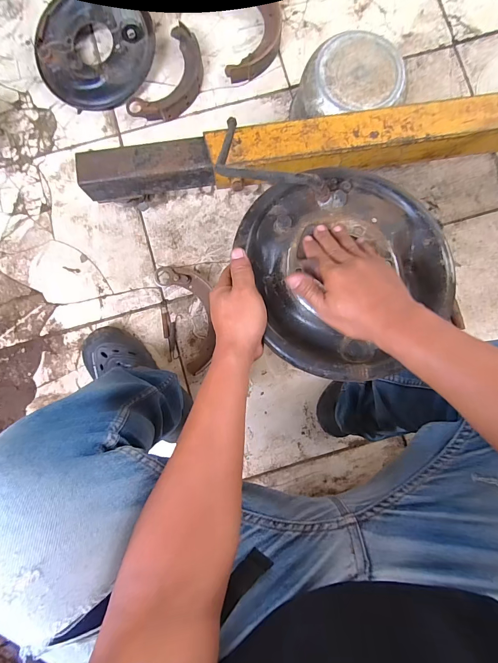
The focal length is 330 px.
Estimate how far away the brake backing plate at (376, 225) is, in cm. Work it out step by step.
Edge pixels: (233, 247), (448, 247)
Physical size across the line of sight ≈ 26.1 cm
Size in pixels = 448 - 233 = 215 px
Depth = focal length · physical size / size in pixels = 330 · 26.1 / 215 = 40.1 cm
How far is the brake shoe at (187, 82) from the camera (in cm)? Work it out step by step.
Edge pixels: (187, 26), (132, 117)
Physical size across the line of sight ≈ 23.7 cm
Size in pixels = √((187 - 132)² + (117 - 26)²) = 106 px
Depth = focal length · physical size / size in pixels = 330 · 23.7 / 106 = 73.8 cm
